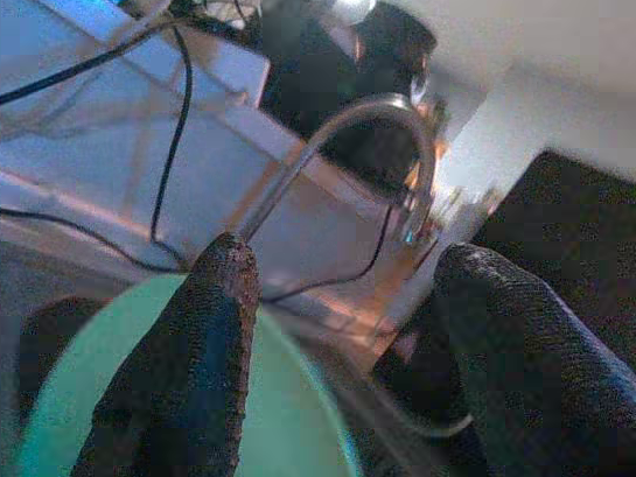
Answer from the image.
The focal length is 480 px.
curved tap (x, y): <426, 151>
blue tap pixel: Not visible.
